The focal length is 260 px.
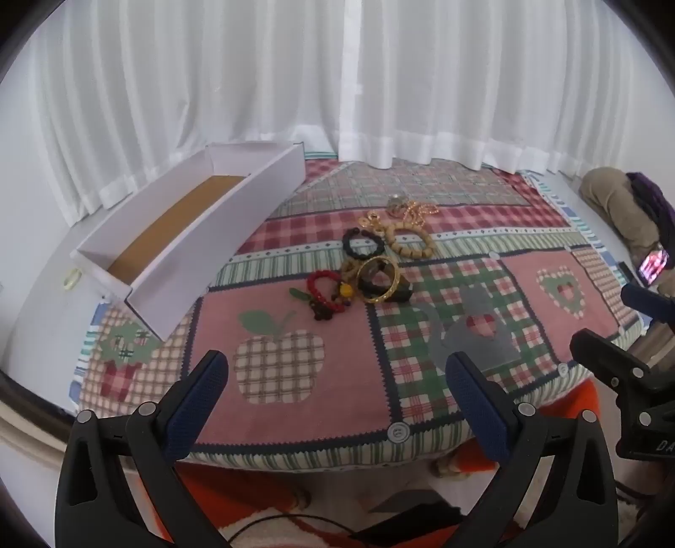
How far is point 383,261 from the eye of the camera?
1.195ft

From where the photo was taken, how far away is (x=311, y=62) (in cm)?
52.1

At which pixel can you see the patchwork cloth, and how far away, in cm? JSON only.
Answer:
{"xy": [295, 358], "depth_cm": 29.3}

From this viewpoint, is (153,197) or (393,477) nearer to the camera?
(153,197)

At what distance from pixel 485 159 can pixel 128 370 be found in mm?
1012

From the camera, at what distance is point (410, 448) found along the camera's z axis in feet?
0.724

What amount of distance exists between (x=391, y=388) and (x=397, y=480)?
64.7cm

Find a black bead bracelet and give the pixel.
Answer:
[363,244]

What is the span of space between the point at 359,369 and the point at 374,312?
0.274 feet

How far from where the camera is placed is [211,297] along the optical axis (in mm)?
363

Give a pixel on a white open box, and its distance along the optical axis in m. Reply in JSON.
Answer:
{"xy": [198, 240], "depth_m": 0.334}

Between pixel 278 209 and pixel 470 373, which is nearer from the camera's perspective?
pixel 470 373

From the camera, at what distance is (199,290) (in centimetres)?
36.3

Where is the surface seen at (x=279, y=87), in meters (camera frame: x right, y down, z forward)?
(-0.150, -0.516, 0.552)

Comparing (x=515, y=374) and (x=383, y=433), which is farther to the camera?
(x=515, y=374)

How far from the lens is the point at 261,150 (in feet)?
1.862

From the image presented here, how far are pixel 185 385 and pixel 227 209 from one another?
356 mm

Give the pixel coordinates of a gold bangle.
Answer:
[379,280]

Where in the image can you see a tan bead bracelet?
[411, 240]

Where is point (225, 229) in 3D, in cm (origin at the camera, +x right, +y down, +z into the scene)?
(-17.5, -7.9, 38.6)

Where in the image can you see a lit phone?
(653, 266)

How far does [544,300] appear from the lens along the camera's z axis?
0.326 m

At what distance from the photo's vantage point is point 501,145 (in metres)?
0.613
